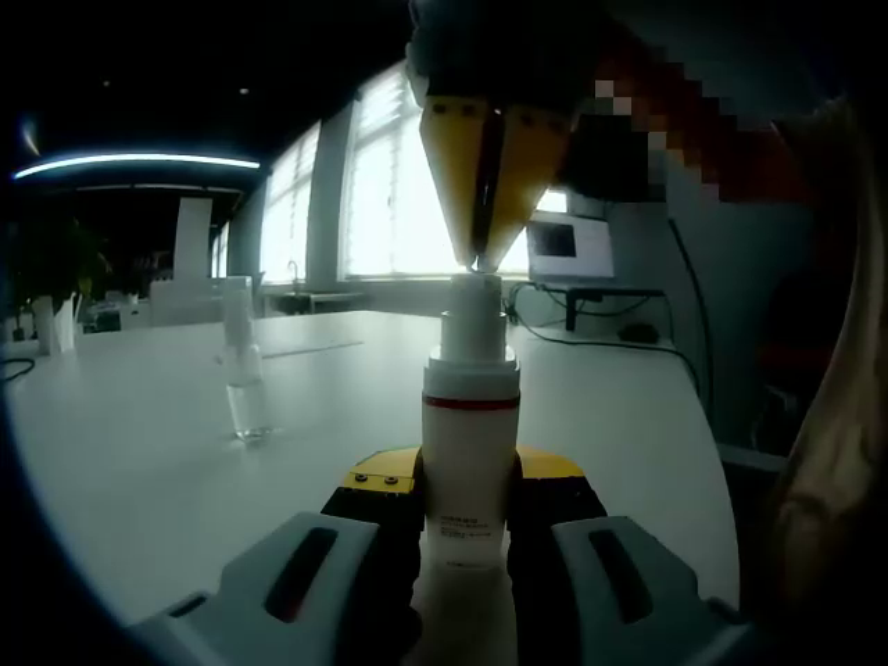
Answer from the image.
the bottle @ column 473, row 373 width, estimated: 2.9 centimeters
